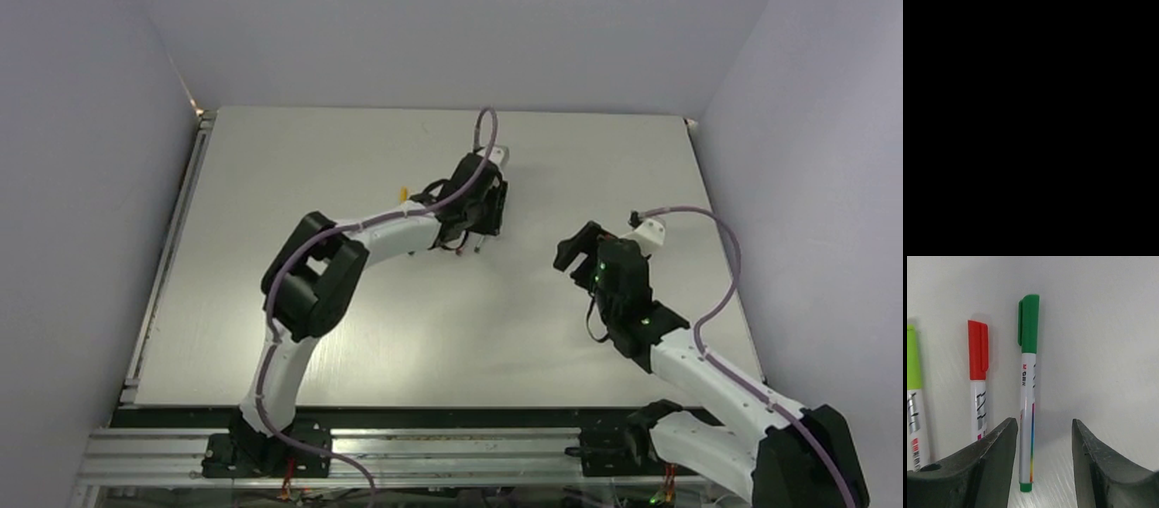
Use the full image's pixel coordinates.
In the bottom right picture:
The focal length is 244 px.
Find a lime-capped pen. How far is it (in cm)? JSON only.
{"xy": [912, 400], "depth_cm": 15.6}
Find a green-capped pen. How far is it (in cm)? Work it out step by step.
Location: (1028, 394)
Endpoints: (1022, 491), (1029, 294)
Span in the image = sqrt((1029 - 1022)^2 + (491 - 294)^2) = 197 px
True span: about 13.9 cm
Depth = focal length * true span / span in the image = 244 * 13.9 / 197 = 17.2 cm
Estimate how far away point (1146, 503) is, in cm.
3.7
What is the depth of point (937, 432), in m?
0.166
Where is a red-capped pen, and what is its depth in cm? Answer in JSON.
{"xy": [978, 390], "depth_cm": 16.6}
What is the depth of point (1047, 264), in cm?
17.9
